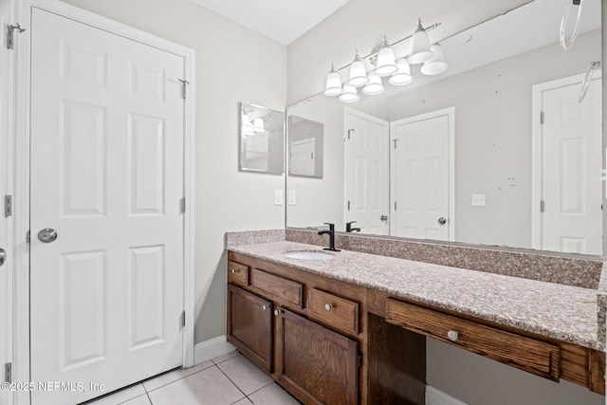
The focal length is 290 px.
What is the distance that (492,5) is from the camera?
1.36 m

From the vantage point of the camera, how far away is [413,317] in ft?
3.32

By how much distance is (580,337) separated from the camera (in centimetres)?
69

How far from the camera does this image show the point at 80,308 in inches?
61.1

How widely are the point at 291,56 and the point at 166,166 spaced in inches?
55.2

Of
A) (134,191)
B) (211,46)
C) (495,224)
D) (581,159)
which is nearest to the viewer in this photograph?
(581,159)

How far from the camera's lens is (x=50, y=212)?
1.47 m

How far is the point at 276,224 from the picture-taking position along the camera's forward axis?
2.41 meters

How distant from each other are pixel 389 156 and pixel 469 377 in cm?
120

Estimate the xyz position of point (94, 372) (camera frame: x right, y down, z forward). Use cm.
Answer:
(-114, 93, 159)

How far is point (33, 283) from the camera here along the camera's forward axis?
1.43 meters

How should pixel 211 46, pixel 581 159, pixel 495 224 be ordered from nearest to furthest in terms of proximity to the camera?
pixel 581 159
pixel 495 224
pixel 211 46

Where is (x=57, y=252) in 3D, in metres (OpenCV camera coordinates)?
(-1.26, 0.26, 1.49)

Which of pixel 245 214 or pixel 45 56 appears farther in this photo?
pixel 245 214

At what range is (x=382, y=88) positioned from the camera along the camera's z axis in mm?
1805

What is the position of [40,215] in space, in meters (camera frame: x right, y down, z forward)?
(-1.31, 0.07, 1.45)

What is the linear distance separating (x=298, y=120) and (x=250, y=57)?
598mm

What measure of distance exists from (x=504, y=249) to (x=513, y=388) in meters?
0.59

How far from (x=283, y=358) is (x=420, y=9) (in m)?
2.04

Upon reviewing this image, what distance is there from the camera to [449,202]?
150 cm

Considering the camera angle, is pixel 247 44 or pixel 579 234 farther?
pixel 247 44

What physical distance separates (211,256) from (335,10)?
6.38 ft
